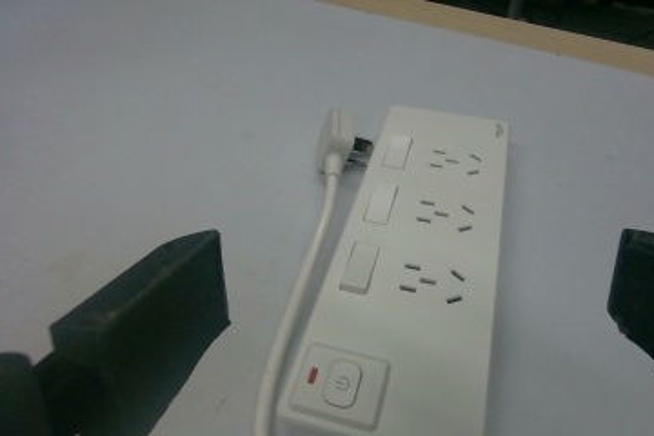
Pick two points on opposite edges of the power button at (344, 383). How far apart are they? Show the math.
True size ~ 1.4 cm
Edge pixels: (327, 379), (359, 388)
Apparent size = sqrt((359 - 327)**2 + (388 - 379)**2) = 33 px
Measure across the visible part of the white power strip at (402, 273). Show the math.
True size ~ 8.5 cm
Edge pixels: (329, 267), (495, 282)
Apparent size = sqrt((495 - 329)**2 + (282 - 267)**2) = 167 px
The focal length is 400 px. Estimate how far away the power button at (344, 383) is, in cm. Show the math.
Distance = focal length * true size / apparent size = 400 * 1.4 / 33 = 17.0 cm
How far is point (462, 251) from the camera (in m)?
0.21
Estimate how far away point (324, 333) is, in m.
0.18
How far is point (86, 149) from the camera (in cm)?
29.8
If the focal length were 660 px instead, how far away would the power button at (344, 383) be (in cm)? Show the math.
Distance = focal length * true size / apparent size = 660 * 1.4 / 33 = 28.0 cm
